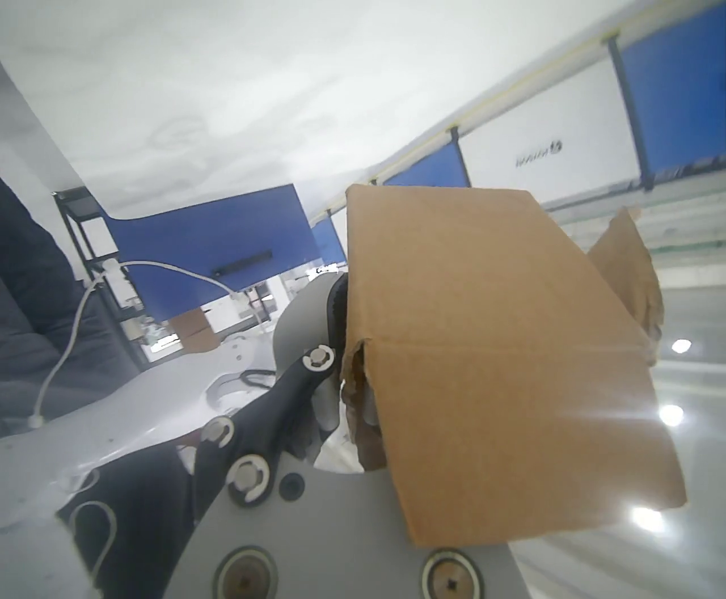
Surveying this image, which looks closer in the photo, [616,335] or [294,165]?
[616,335]

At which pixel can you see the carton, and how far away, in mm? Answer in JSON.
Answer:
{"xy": [498, 363], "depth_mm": 72}

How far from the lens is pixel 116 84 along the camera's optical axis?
18.0 centimetres

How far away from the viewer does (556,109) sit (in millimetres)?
2215

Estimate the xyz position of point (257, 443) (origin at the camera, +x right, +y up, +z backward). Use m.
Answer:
(-0.024, -0.036, -0.067)

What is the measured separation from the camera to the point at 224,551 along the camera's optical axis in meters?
0.05

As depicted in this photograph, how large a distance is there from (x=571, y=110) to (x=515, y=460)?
319.4 centimetres

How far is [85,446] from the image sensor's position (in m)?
0.32

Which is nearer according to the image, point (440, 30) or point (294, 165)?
point (440, 30)

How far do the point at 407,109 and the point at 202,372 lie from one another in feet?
1.67

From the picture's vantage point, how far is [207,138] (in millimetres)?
303

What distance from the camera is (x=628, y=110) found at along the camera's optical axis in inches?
71.65

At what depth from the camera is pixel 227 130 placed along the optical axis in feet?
0.99

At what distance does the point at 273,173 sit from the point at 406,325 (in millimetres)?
516

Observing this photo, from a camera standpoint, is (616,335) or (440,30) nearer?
(616,335)

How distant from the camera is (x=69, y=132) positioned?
0.20 metres

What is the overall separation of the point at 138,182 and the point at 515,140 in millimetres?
3182

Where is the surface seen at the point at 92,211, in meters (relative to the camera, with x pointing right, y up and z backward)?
(-1.676, 0.566, -1.644)
